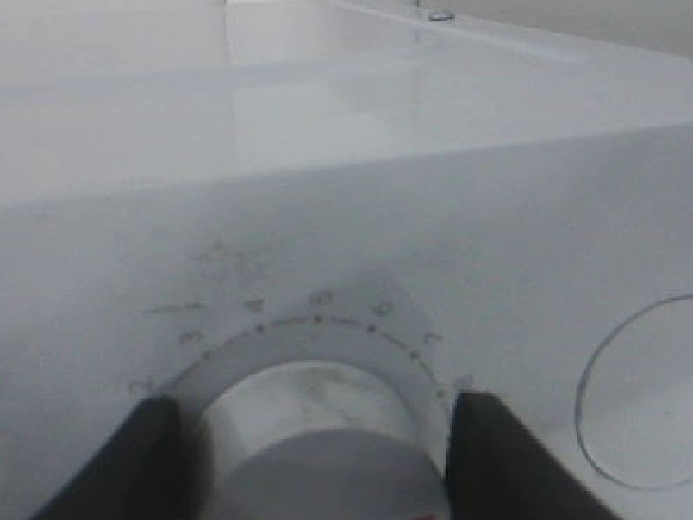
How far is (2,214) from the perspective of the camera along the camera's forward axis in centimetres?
10.8

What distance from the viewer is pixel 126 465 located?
9.5 centimetres

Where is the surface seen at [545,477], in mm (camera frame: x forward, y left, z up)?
(97, -22, -24)

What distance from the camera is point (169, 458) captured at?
10.6 cm

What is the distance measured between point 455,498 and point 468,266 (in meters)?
0.032

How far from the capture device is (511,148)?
12.3 centimetres

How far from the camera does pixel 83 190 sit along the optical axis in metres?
0.112

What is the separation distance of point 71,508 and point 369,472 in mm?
39

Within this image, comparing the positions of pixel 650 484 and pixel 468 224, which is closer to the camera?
pixel 468 224

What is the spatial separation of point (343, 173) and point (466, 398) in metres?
0.036

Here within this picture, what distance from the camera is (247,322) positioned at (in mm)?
118

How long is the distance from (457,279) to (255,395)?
33 millimetres

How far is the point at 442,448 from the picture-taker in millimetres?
131

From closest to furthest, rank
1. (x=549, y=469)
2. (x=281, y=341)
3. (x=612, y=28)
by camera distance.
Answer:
1. (x=549, y=469)
2. (x=281, y=341)
3. (x=612, y=28)

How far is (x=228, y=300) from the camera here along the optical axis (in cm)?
11.6

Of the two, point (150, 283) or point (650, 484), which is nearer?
point (150, 283)

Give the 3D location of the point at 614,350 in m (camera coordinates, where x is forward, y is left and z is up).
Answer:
(0.136, -0.041, -0.014)
